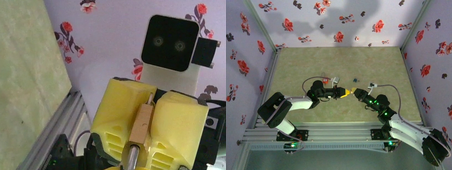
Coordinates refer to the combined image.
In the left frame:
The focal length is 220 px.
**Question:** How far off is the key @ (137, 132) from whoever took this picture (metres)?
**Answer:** 0.097 m

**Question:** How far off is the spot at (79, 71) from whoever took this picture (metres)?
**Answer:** 0.675 m

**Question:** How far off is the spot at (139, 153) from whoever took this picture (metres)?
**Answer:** 0.094 m

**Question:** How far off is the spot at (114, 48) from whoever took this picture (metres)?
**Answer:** 0.644 m

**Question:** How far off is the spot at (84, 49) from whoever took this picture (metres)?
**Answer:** 0.650 m

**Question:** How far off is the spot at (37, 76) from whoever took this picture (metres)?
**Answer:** 0.445 m

